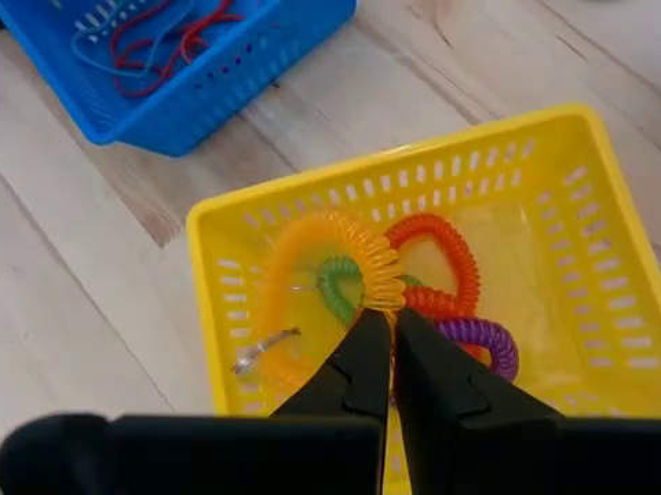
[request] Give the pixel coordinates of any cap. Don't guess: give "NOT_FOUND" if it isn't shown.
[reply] NOT_FOUND
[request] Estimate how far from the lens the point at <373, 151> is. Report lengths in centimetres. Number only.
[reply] 22.3
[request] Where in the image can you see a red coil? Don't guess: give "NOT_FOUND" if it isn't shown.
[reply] <439, 250>
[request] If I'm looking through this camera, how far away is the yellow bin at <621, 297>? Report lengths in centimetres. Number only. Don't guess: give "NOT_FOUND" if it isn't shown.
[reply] 15.4
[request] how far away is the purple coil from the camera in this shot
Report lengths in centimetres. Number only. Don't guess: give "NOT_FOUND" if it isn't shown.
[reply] 15.9
